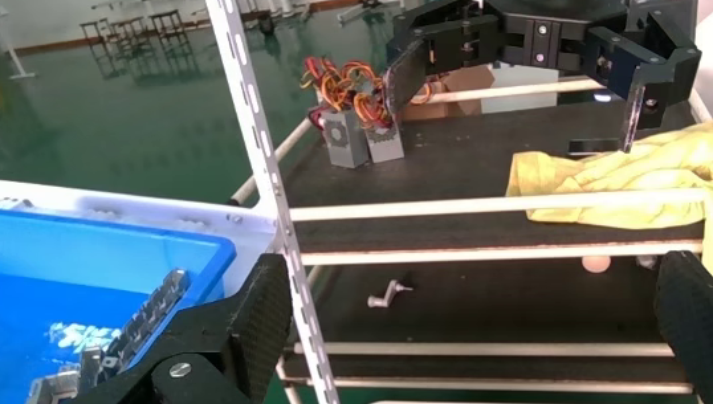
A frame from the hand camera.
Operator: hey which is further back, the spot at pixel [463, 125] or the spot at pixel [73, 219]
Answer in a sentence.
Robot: The spot at pixel [463, 125] is the more distant one.
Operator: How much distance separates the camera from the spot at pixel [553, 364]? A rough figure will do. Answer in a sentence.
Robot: I'd estimate 1.5 m.
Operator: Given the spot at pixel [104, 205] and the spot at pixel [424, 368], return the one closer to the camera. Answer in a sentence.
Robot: It looks like the spot at pixel [104, 205] is nearer.
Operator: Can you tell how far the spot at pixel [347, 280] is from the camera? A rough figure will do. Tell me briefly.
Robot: 1.8 m.
